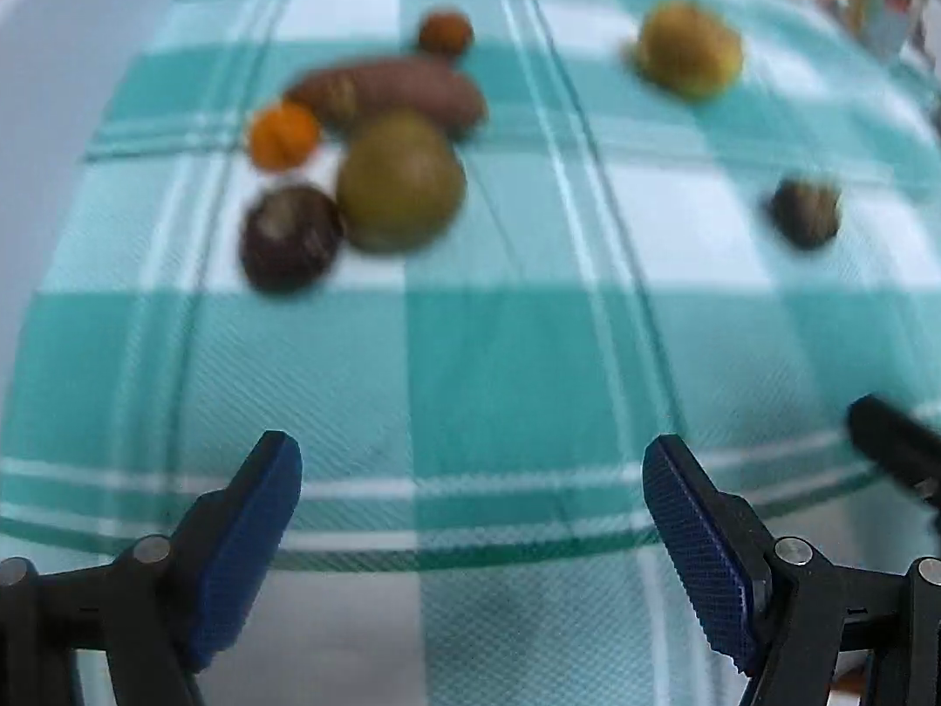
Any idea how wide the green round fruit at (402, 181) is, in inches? 1.9 inches
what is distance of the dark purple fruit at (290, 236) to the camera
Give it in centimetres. The camera is 17.6 centimetres from the dark purple fruit at (290, 236).
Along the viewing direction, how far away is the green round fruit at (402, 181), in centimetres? 17.7 centimetres from the camera.
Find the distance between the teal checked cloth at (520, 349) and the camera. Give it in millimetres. 188 millimetres or so.
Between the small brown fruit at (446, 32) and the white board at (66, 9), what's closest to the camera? The white board, it seems.
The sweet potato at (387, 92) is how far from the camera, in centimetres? Roughly 21.4 centimetres.
